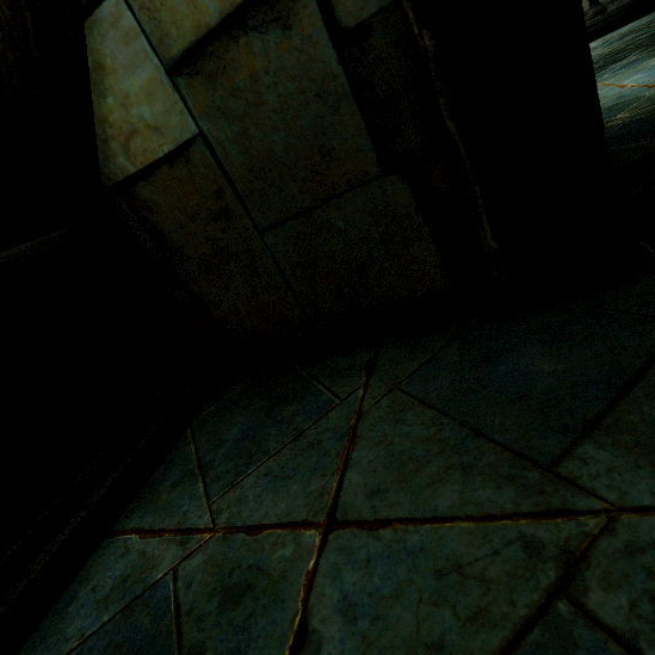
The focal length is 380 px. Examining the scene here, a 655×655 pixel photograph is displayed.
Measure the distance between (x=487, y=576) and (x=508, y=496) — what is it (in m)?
0.14

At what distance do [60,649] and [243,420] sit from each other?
0.67 meters

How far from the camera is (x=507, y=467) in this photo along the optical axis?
742mm

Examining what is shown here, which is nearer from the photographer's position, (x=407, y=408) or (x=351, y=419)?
(x=407, y=408)

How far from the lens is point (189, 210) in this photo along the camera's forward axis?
1438 millimetres

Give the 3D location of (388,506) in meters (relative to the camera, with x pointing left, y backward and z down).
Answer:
(-0.13, -0.80, 0.36)

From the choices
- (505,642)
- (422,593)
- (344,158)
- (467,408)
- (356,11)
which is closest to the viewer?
(505,642)

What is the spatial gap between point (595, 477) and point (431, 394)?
0.41 m

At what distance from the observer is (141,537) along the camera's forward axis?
1.09 m

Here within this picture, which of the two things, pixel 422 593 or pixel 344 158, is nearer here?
pixel 422 593

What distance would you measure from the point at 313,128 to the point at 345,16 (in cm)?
29

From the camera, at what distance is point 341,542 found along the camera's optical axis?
780mm

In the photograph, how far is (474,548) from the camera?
2.14ft

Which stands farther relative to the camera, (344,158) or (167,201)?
(167,201)

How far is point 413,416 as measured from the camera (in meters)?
0.98

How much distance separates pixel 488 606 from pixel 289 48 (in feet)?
4.43

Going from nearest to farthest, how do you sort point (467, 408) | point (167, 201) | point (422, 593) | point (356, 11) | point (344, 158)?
1. point (422, 593)
2. point (467, 408)
3. point (356, 11)
4. point (344, 158)
5. point (167, 201)

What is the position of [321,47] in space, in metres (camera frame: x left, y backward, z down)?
(0.02, -1.04, -0.79)

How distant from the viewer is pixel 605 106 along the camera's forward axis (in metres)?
2.71

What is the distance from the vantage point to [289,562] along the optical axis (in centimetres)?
80

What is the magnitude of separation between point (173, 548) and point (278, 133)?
3.97 ft

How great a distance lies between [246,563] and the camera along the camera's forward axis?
2.78 ft

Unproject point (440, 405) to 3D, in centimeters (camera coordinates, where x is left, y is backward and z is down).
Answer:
(-29, -96, 19)
